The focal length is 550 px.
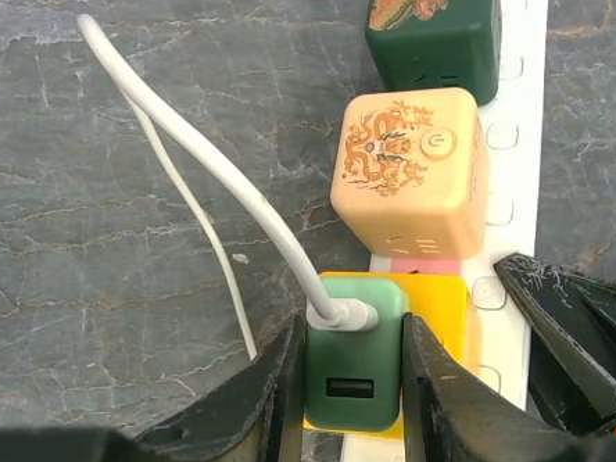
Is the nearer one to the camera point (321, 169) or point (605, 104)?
point (321, 169)

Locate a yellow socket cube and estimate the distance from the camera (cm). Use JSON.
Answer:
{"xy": [446, 311], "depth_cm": 19.1}

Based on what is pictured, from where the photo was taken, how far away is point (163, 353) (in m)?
0.248

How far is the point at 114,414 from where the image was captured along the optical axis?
9.24 inches

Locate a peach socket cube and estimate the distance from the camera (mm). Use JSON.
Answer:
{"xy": [409, 172], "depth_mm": 211}

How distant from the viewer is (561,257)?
33.7 cm

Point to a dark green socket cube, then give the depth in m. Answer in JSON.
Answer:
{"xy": [437, 14], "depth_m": 0.235}

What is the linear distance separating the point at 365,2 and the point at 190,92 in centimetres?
13.0

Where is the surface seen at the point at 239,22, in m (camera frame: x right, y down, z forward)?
(-0.037, -0.113, 0.308)

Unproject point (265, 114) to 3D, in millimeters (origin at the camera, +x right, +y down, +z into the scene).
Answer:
(-22, -62, 298)

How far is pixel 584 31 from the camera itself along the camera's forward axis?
40.5cm

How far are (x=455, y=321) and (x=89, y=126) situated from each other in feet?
0.624

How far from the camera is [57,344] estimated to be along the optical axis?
23.6cm

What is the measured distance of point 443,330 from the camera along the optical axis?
0.188 meters

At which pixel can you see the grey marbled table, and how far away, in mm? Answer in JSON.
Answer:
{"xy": [38, 210], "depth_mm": 249}

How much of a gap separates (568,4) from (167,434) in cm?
44.5

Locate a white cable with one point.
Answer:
(190,140)

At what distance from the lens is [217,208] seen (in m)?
0.275

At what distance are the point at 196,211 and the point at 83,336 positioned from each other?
7.5 centimetres

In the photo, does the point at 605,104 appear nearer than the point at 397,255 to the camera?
No

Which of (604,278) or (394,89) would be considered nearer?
(394,89)

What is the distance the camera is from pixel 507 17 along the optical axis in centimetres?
28.8

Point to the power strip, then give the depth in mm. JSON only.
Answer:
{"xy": [522, 86], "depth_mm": 274}
